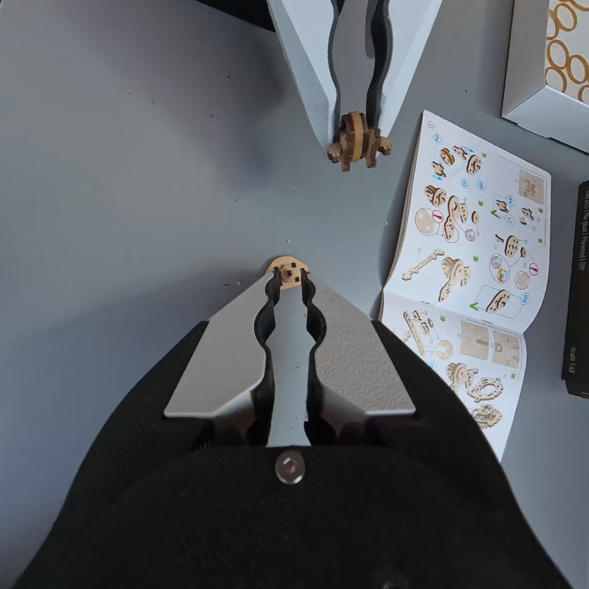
Let me know the depth of the surface at 57,277. I need it in mm. Answer in JSON.

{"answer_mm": 142}

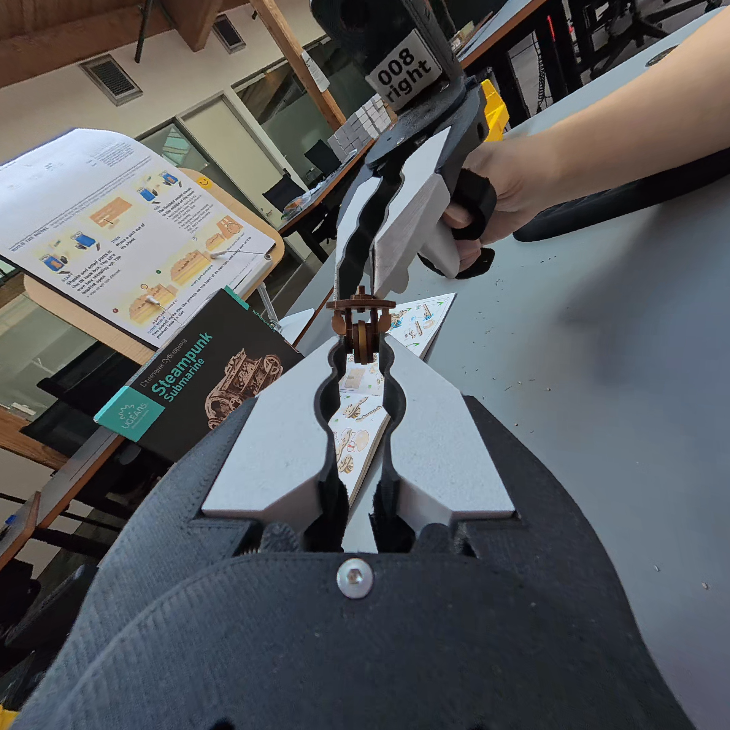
Let me know the depth of the surface at 624,488. I need it in mm. Answer in JSON.

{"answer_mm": 159}

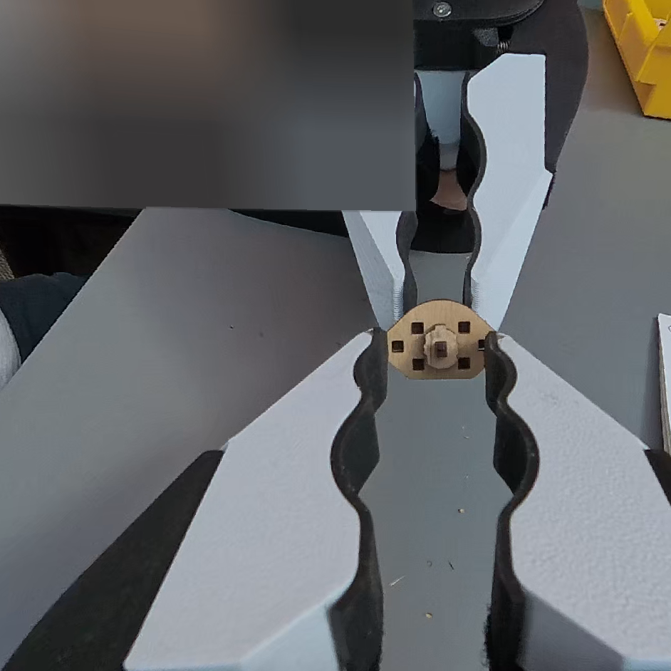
Let me know the depth of the surface at 498,662. I need it in mm. Answer in JSON.

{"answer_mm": 174}

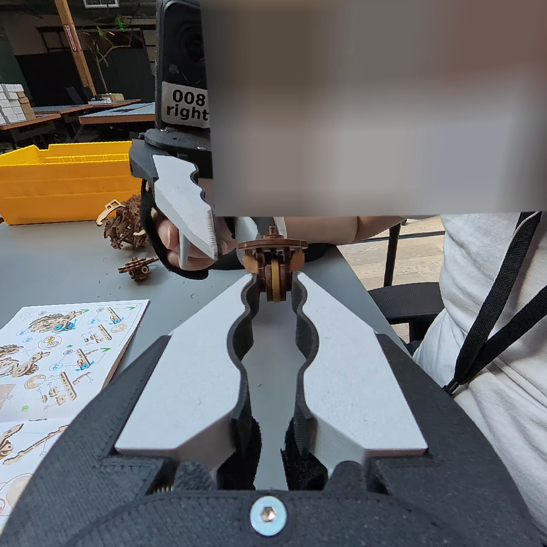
Let me know the depth of the partly built wooden model at pixel 123,222. I need it in mm. Answer in JSON.

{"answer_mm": 456}

